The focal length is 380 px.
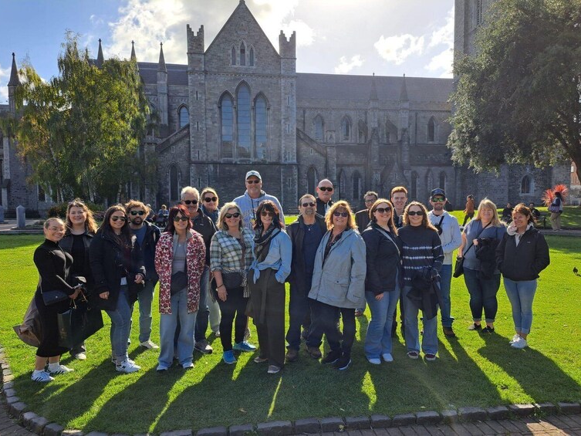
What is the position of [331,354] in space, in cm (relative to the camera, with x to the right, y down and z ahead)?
(54, 180, 507)

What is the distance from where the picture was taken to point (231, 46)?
2963cm

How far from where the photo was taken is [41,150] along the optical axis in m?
24.4

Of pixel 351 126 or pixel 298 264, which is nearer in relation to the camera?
pixel 298 264

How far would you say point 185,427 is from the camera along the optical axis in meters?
3.63

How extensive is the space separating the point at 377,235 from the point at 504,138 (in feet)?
75.5

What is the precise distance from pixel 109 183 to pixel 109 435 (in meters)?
24.3

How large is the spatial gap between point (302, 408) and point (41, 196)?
39.1 meters

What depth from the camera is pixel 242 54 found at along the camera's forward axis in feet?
98.2

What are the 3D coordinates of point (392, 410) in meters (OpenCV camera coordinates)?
(1.03, 1.96, 3.91)

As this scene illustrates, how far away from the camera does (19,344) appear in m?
5.76

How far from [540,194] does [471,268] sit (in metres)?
37.6

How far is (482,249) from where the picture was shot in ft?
18.8

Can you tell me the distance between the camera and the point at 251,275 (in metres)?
4.74

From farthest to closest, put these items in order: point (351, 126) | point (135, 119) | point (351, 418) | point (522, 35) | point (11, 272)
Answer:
point (351, 126) → point (135, 119) → point (522, 35) → point (11, 272) → point (351, 418)

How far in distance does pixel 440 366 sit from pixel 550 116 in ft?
68.4

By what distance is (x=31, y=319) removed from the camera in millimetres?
4520

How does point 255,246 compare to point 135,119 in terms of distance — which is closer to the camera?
point 255,246

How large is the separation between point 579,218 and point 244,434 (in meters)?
24.7

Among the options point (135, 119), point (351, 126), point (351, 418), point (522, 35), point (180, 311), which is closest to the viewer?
point (351, 418)

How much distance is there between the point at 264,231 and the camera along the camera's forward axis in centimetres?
480

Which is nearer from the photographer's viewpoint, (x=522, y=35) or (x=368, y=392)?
(x=368, y=392)

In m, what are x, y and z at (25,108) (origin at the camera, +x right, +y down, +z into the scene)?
(-15.94, -6.58, 22.96)
